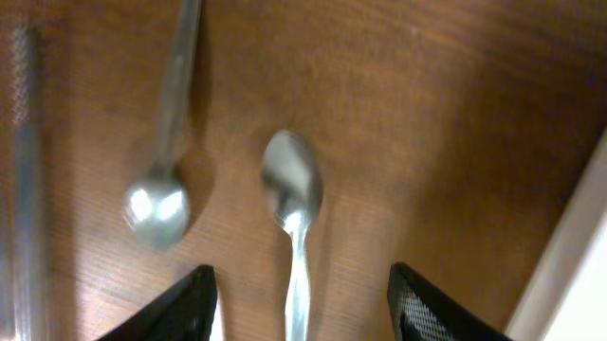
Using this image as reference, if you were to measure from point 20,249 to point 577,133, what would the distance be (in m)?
0.273

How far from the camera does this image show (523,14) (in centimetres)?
12.9

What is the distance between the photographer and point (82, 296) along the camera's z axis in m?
0.158

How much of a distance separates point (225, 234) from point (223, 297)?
0.033 metres

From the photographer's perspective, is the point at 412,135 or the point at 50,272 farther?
the point at 50,272

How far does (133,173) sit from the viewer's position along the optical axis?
0.149 meters

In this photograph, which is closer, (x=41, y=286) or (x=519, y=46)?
(x=519, y=46)

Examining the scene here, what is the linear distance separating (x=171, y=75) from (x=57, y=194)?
0.085 metres

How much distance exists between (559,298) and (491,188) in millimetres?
63

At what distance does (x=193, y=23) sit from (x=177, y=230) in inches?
3.79

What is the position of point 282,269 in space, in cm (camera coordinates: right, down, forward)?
(-1.1, 4.7, 14.9)

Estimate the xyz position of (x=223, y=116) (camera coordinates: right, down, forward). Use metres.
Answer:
(-0.038, -0.025, 0.143)

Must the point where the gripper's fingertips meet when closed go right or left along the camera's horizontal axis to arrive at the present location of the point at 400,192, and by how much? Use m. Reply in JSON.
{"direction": "right", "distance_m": 0.045}

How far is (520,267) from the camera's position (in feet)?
0.459

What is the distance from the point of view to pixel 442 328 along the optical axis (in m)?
0.060

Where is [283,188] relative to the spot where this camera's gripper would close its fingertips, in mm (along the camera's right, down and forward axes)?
(-9, -26, 48)

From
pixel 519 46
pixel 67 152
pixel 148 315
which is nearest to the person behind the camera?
pixel 148 315

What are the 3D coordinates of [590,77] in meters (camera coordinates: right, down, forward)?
(0.121, -0.040, 0.129)

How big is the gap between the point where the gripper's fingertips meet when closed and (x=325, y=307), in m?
0.064

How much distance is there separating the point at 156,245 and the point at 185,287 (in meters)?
0.088

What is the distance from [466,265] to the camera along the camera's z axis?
142 mm

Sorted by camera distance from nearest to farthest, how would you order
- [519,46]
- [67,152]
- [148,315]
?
[148,315]
[519,46]
[67,152]

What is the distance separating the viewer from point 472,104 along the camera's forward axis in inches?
5.28

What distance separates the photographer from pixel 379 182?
0.141 metres

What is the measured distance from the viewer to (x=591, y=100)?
0.427ft

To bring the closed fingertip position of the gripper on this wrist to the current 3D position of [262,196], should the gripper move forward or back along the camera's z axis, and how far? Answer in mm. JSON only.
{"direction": "forward", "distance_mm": 50}
